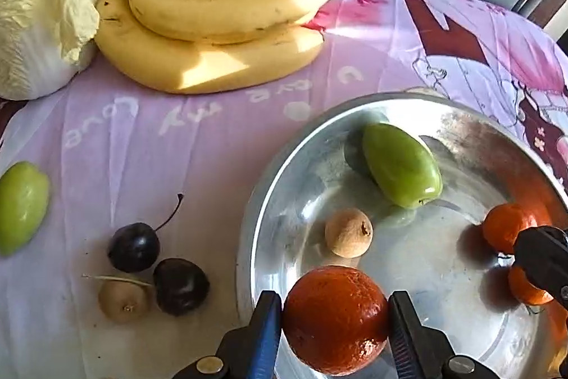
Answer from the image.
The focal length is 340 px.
Suppose a robot must pull the small round orange tangerine at (527, 294), not push it, so it lines up with the image centre. Which side of the small round orange tangerine at (527, 294) should the gripper hold, left or right? Left
Using pixel coordinates with the origin at the top-left corner, does the green fruit at (403, 165) have a smaller x value than the small round orange tangerine at (527, 294)? Yes
Suppose the image is mirrored across its horizontal midline. Is the green fruit at (403, 165) then left or right of centre? Right
Cropping in from just one edge, from which edge, top or bottom, would the small round orange tangerine at (527, 294) survive longer than the green fruit at (403, 165)? Top
